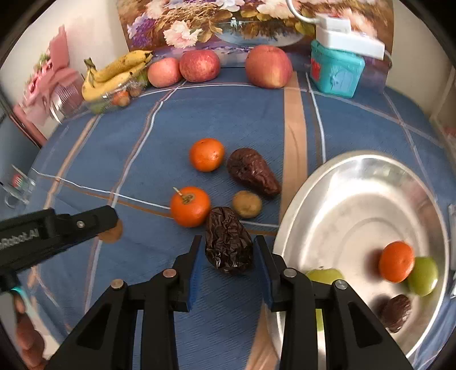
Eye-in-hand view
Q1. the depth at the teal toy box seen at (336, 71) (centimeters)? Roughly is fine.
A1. That's 17 cm.

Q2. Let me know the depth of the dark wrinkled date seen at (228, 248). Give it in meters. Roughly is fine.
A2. About 0.12 m.

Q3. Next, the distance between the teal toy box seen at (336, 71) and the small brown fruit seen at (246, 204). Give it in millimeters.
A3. I'd say 247 mm.

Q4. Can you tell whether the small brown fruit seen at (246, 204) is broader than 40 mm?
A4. No.

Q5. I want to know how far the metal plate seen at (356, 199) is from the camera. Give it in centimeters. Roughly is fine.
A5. 14 cm, roughly.

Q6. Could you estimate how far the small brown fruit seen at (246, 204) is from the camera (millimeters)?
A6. That's 143 mm.

